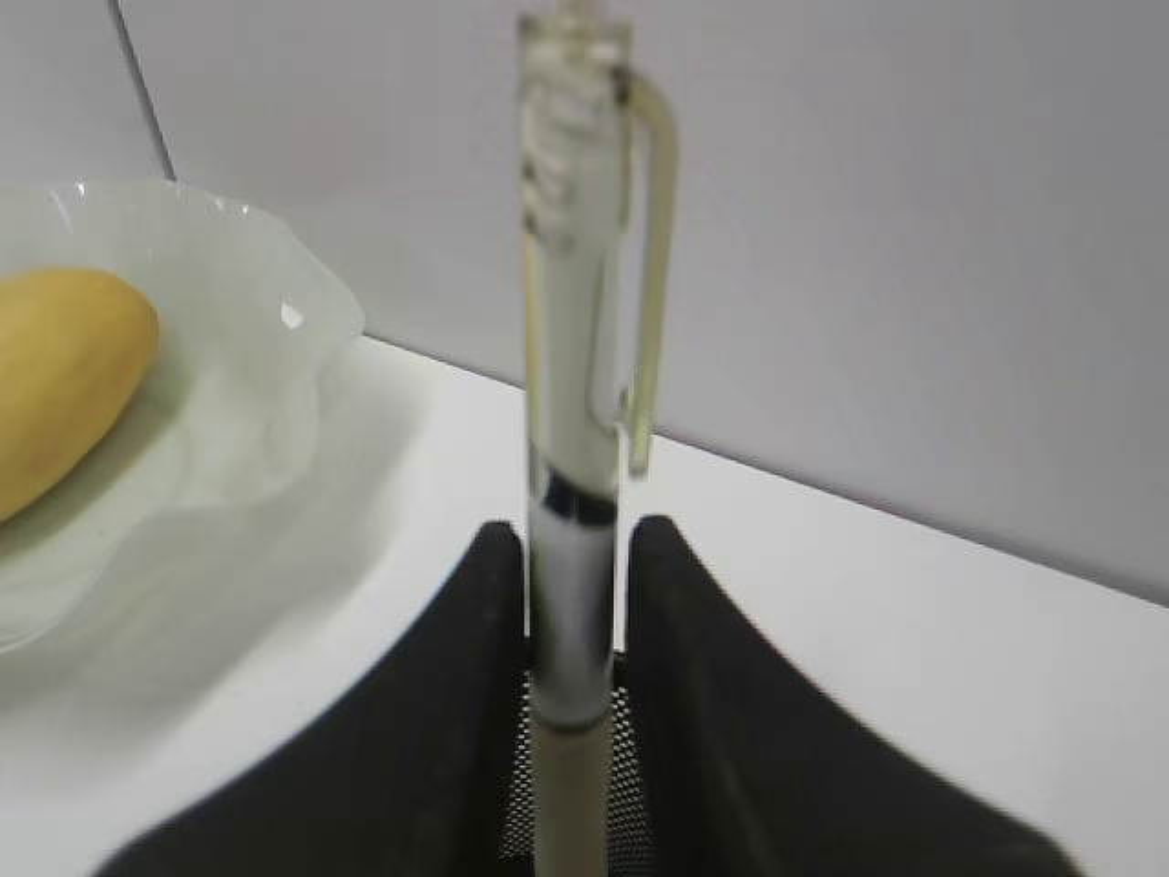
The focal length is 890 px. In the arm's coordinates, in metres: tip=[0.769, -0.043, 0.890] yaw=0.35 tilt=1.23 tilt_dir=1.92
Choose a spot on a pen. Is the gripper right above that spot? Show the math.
Pen: at (578, 459)
Spot straight below the gripper: (579, 593)
Gap right in the image ≈ 0.000 m
Gap up in the image ≈ 0.000 m
Image right, in the arm's axes = (cos(yaw), sin(yaw)) = (cos(0.35), sin(0.35)) = (0.939, 0.343)
Image up, in the arm's axes = (-sin(yaw), cos(yaw)) = (-0.343, 0.939)
Move = gap right × image right + gap up × image up = 0.000 × (0.939, 0.343) + 0.000 × (-0.343, 0.939) = (0.000, 0.000) m
Target = tip + move = (0.769, -0.043) + (0.000, 0.000) = (0.769, -0.043) m
Distance to move = √(0.000² + 0.000²) = 0.000 m
Lined up (within 0.02 m)? 0.000 < 0.02, so yes
